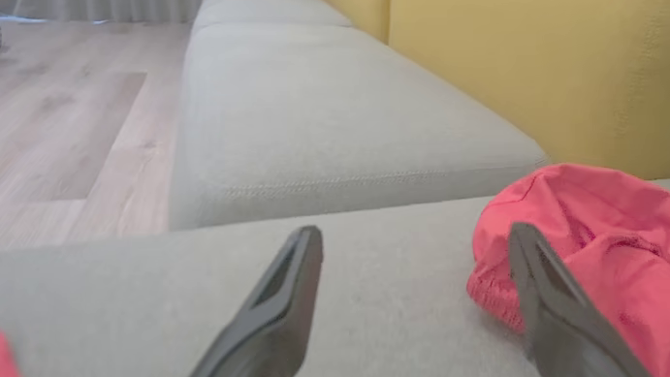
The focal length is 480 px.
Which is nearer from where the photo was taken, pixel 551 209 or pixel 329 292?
pixel 551 209

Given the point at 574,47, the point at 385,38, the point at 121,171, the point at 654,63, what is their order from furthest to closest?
the point at 385,38 → the point at 121,171 → the point at 574,47 → the point at 654,63

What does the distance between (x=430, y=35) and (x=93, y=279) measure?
1047 millimetres

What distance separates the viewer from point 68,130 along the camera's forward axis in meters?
1.595

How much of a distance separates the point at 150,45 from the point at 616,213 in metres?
2.730

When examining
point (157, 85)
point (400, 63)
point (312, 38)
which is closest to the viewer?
point (400, 63)

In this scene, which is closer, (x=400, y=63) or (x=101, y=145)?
(x=400, y=63)

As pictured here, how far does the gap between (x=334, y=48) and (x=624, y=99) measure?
26.17 inches

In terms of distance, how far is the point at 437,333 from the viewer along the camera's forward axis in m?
0.307

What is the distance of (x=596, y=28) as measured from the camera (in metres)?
0.641

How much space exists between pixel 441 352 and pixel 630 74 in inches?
21.03

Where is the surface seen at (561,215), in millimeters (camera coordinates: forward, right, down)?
(291, 146, 18)

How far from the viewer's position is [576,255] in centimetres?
26.6

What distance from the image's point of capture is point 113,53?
96.93 inches

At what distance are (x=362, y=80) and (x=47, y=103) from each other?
1422mm

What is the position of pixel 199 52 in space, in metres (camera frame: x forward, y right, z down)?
(1.163, -0.318, -0.323)

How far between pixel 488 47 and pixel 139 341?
842 mm

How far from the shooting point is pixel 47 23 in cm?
308.2

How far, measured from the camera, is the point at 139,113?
173.7 centimetres

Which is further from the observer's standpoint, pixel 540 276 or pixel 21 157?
pixel 21 157

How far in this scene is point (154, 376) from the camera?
0.951 feet

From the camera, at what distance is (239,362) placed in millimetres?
75

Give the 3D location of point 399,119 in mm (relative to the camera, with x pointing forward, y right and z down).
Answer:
(721, 99, -106)
